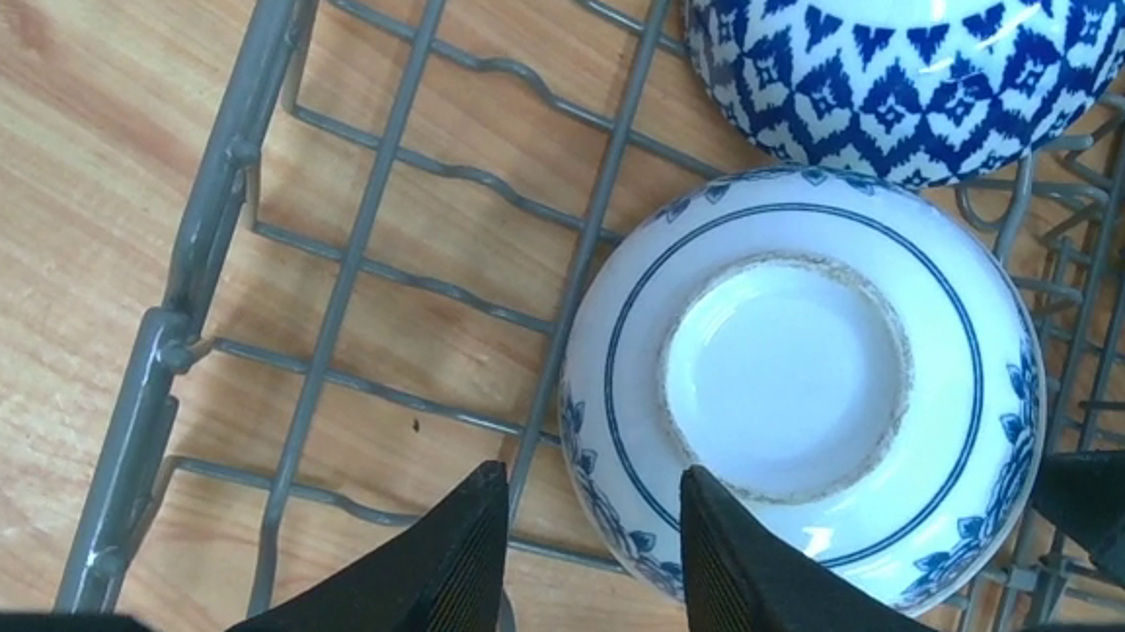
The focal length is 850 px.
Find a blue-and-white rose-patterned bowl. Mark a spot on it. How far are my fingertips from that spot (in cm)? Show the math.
Where the fingertips would meet: at (589, 482), depth ≈ 14.9 cm
Blue-and-white rose-patterned bowl: at (806, 350), depth ≈ 16.0 cm
Ahead = object depth − fingertip depth = 16.0 − 14.9 = 1.1 cm
Right of the fingertips ≈ 4.1 cm
Down from the fingertips ≈ -2.4 cm
Straight-line distance = √(ahead² + right² + down²) = √(1.1² + 4.1² + (-2.4)²) = 4.9 cm
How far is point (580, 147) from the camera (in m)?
0.232
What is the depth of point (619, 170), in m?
0.237
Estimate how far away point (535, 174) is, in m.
0.228
